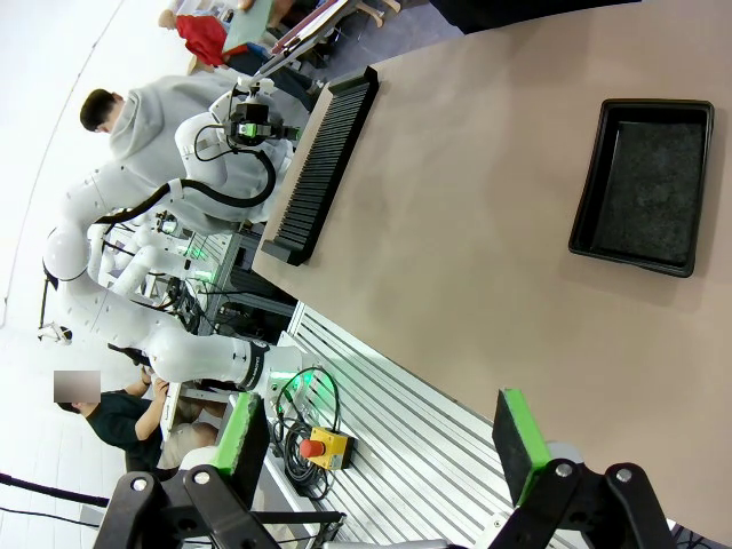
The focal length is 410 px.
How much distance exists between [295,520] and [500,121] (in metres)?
0.74

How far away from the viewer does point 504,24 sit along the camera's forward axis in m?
0.61

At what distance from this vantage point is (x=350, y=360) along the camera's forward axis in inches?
36.09

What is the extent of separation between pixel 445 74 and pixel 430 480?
72.6 centimetres

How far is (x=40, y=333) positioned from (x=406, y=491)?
2.29 metres

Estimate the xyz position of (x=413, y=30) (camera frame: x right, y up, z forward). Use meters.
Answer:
(0.335, 1.842, 2.602)

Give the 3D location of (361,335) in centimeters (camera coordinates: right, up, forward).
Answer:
(-0.9, -8.7, 66.5)

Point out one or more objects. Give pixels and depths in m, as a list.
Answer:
- table (482, 229): 0.527 m

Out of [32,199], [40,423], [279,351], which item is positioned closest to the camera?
[279,351]

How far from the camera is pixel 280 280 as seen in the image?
96.5cm

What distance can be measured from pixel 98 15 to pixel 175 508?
17.066ft

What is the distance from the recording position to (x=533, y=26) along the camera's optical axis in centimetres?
53.4

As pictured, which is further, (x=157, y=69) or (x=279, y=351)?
(x=157, y=69)

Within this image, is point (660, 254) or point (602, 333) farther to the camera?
point (602, 333)

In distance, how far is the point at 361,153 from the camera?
83.4cm

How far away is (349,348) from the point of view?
3.067 feet

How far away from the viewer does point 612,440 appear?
12.53 inches

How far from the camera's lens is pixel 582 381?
1.193ft
